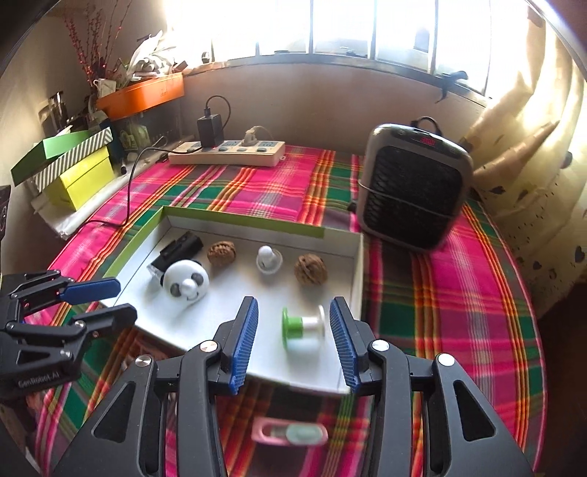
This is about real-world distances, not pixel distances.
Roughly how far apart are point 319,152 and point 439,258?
0.328 meters

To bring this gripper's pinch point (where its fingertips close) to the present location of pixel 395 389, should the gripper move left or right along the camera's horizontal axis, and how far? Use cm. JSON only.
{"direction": "right", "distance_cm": 3.1}

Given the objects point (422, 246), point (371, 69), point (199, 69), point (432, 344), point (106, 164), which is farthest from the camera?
point (199, 69)

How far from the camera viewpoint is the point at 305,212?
296 millimetres

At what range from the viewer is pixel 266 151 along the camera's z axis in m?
0.389

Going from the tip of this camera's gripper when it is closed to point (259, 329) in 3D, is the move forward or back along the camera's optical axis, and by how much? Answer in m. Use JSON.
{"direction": "forward", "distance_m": 0.052}

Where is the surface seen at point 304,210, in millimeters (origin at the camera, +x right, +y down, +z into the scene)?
(17, -47, 297)

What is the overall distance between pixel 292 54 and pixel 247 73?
126 mm

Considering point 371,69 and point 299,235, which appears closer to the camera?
point 299,235

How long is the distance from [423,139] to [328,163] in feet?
0.838

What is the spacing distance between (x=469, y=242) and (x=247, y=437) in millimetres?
360

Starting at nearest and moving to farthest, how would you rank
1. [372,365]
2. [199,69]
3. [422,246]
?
1. [372,365]
2. [422,246]
3. [199,69]

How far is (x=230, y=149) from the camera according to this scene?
40.6 centimetres

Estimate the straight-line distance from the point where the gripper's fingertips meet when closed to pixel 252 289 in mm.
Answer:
89

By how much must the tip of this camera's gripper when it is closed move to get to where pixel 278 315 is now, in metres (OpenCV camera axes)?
(-0.013, 0.024, 0.062)

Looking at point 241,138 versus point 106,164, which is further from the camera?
point 241,138

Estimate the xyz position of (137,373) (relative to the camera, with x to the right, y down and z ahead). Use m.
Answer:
(-0.053, 0.044, 0.055)

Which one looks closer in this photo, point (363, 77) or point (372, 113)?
point (363, 77)

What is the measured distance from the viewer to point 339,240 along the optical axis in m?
0.223

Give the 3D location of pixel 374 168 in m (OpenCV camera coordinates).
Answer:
(0.083, -0.078, 0.208)

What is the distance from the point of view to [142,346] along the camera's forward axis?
0.147 m

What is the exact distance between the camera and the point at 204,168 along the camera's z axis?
0.405 m

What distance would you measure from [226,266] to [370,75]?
47.7 centimetres

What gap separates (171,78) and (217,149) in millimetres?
296

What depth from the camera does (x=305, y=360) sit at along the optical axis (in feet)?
0.530

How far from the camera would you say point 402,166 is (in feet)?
0.620

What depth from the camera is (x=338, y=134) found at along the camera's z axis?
19.00 inches
